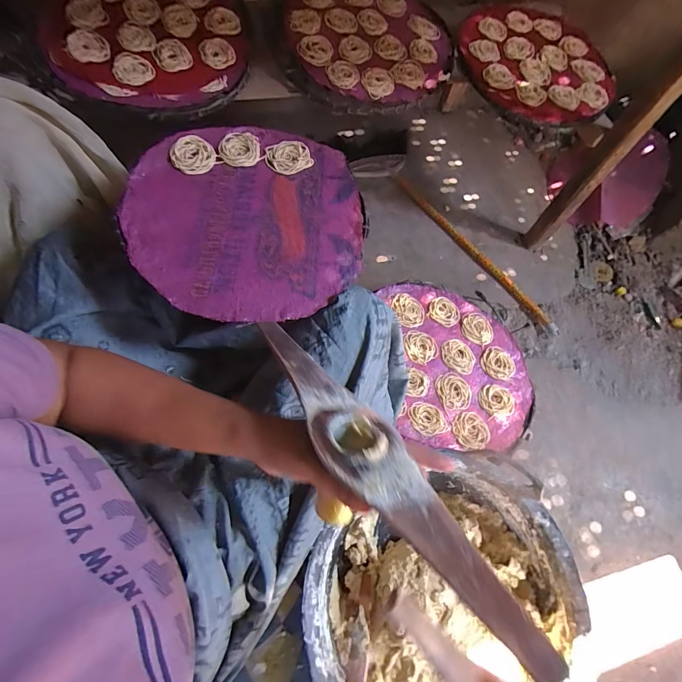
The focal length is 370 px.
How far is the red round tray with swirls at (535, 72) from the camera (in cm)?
83.9
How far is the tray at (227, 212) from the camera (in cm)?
51.1
